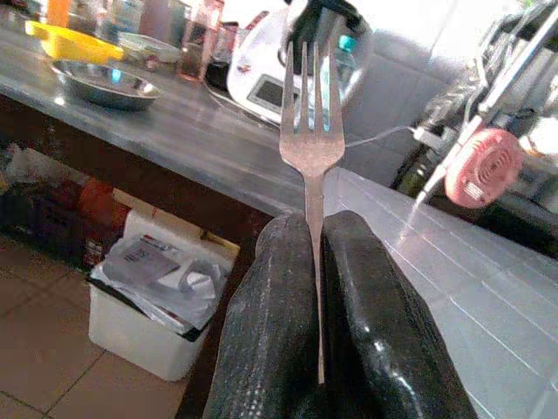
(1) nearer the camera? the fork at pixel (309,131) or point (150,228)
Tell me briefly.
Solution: Looks like the fork at pixel (309,131).
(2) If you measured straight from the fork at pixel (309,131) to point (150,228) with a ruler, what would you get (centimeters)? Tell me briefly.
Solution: It comes to 99.6 centimeters.
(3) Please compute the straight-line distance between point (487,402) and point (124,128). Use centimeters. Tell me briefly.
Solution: My estimate is 49.4 centimeters.
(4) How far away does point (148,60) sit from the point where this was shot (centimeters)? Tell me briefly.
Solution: 85.7 centimeters from the camera.
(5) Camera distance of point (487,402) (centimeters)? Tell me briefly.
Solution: About 25.5 centimeters.
